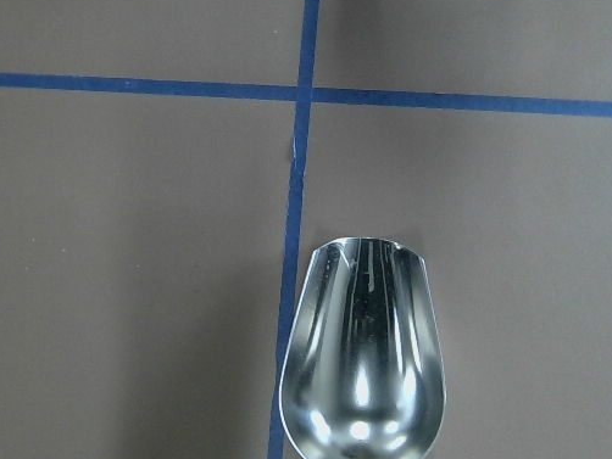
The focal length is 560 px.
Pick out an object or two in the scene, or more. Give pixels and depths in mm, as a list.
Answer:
- metal scoop (361,359): 349 mm

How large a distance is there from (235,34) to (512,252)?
0.236m

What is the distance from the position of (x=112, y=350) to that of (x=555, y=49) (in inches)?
14.03

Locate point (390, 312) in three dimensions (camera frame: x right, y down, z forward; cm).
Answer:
(5.3, 5.2, 35.4)

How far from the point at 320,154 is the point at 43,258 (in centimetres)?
20.5

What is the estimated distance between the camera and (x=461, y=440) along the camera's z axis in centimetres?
36.3

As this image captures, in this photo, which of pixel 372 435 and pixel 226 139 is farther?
pixel 226 139

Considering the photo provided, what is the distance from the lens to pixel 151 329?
379 millimetres

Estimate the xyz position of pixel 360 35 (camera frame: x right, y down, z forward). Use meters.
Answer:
(0.036, -0.130, 0.385)

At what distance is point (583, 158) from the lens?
37.1 cm

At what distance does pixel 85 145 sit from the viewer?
1.281 feet

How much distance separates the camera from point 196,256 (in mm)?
381

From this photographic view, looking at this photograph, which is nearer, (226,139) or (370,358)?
(370,358)

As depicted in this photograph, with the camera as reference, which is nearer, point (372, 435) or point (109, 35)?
point (372, 435)

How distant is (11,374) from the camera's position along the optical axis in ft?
1.255

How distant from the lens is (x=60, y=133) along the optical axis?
1.287 ft

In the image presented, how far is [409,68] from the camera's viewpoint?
382mm

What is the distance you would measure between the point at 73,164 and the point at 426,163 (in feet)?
0.791
